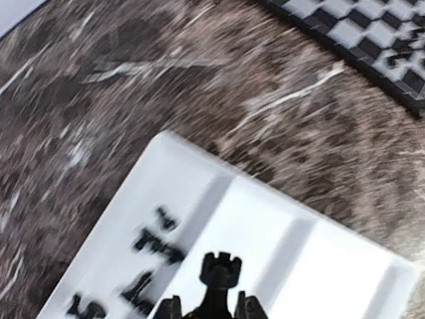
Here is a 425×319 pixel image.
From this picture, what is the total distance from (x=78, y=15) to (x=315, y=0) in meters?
0.31

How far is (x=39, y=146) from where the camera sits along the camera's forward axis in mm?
346

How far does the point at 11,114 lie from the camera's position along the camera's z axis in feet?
1.19

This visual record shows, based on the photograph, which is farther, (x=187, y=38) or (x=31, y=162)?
(x=187, y=38)

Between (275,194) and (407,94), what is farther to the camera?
(407,94)

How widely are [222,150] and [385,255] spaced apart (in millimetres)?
190

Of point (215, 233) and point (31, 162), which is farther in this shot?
point (31, 162)

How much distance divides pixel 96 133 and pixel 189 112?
0.331 feet

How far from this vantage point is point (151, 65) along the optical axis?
1.219ft

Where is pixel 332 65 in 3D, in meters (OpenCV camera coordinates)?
(0.136, -0.103, 0.358)

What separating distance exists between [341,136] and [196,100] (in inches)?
6.11

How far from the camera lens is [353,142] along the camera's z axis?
0.33m

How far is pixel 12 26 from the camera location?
0.44 metres

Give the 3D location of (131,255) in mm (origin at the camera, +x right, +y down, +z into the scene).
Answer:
(-74, 88, 300)

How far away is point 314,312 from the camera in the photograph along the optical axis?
0.27 meters

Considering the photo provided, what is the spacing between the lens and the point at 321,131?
1.093 feet

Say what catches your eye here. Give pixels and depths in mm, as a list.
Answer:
- tiny black rook (218,283): 92 mm

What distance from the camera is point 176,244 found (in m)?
0.30
